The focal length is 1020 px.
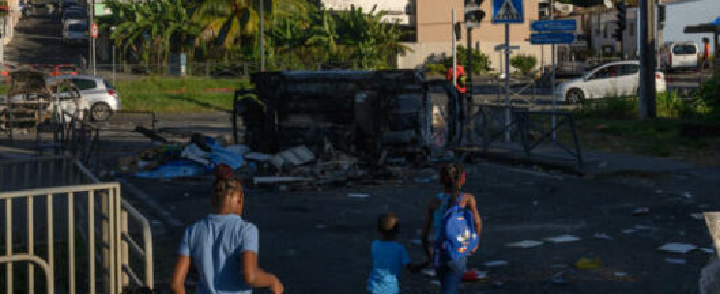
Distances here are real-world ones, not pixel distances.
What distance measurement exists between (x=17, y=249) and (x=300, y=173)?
8.02m

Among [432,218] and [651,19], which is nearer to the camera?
[432,218]

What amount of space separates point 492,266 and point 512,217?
3005 millimetres

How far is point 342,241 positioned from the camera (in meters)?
11.5

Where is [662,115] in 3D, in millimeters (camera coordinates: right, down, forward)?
(7304, -766, 24304)

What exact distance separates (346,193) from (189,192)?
2434 mm

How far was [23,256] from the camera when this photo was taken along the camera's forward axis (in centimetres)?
656

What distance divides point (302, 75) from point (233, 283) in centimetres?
1346

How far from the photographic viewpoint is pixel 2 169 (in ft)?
33.8

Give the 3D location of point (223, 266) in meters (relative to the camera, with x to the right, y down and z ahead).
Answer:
(-0.70, 0.61, 5.36)

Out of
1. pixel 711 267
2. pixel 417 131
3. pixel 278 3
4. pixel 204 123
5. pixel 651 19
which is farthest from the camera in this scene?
pixel 278 3

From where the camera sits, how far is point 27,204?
23.5 feet

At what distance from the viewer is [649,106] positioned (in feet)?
74.3

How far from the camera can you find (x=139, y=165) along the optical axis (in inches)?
731

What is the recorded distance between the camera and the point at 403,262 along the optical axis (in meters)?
6.77

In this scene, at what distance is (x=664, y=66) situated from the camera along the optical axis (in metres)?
45.6

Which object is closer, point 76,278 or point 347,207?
point 76,278

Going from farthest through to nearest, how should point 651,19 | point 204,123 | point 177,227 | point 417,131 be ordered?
1. point 204,123
2. point 651,19
3. point 417,131
4. point 177,227

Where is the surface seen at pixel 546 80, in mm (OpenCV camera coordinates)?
(8130, -2871, 44073)

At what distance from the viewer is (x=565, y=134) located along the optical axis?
22483 mm

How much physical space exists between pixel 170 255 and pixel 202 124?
723 inches

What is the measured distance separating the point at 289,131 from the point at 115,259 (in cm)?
1136

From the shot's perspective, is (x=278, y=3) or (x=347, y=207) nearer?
(x=347, y=207)
